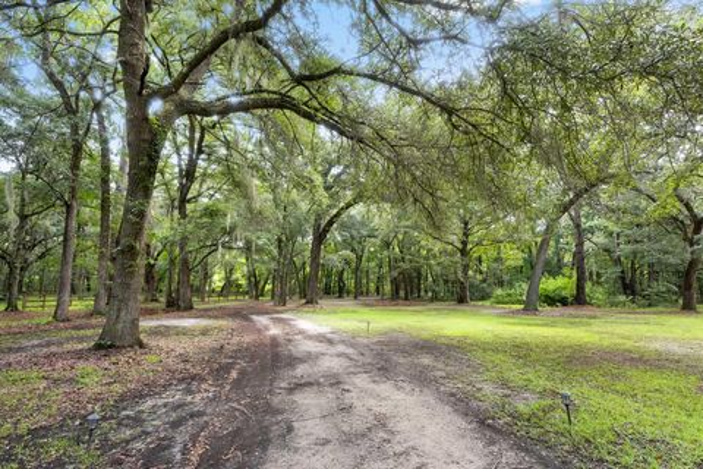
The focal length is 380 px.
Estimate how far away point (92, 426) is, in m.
3.11
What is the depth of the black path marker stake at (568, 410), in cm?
358.8
